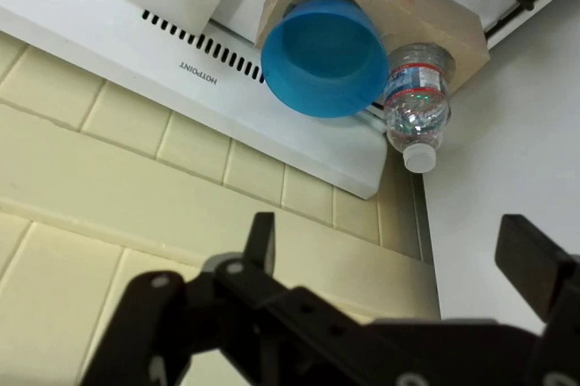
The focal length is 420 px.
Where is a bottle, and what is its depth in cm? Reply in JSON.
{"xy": [417, 100], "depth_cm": 39.2}
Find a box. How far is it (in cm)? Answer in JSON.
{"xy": [439, 18], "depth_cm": 40.9}
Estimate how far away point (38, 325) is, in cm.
34.4
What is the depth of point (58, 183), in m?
0.39
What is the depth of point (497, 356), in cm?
8.6
